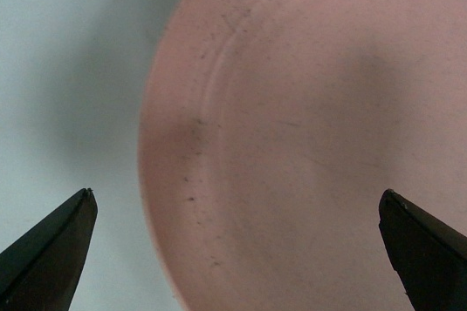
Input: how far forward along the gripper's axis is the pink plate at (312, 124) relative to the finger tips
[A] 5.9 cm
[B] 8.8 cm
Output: [A]
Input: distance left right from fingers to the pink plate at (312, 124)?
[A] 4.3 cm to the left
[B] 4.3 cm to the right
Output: [B]
